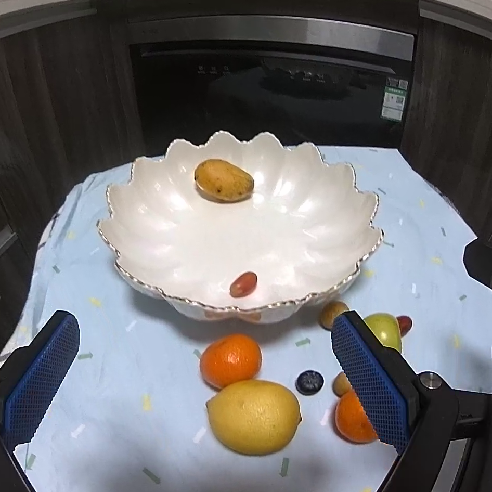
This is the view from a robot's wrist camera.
Sorting the dark berry at pixel 308,383 and the small tan fruit at pixel 219,179 by pixel x in ascending order, which comes first, the small tan fruit at pixel 219,179 or the dark berry at pixel 308,383?
Options: the small tan fruit | the dark berry

the small tan fruit

If a text caption were centered exactly between the dark berry at pixel 308,383 and the small tan fruit at pixel 219,179, on which side of the caption would the small tan fruit at pixel 219,179 be: left or right?
Options: left | right

left

Should the photographer's focus distance for the small tan fruit at pixel 219,179 be set nearer or farther compared with that for the dark berry at pixel 308,383?
Options: farther | nearer

farther

Would a stick that only spans the distance from the camera to the dark berry at pixel 308,383 be long enough to touch the small tan fruit at pixel 219,179 from the camera?
Options: yes | no

no

